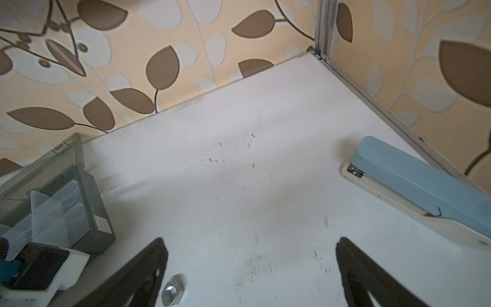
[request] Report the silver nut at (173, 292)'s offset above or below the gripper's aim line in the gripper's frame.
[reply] It's 18.0 cm down in the gripper's frame.
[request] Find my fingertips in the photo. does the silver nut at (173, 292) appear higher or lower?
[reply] In the photo, the silver nut at (173, 292) appears lower than the fingertips.
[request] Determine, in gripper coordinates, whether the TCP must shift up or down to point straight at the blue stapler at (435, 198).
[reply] You'd move down.
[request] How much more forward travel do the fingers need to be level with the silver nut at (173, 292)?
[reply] Around 6.6 cm to go.
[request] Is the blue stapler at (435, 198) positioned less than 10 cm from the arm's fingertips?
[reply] nope
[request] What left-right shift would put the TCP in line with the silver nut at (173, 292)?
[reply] Best guess: 10.6 cm to the left.
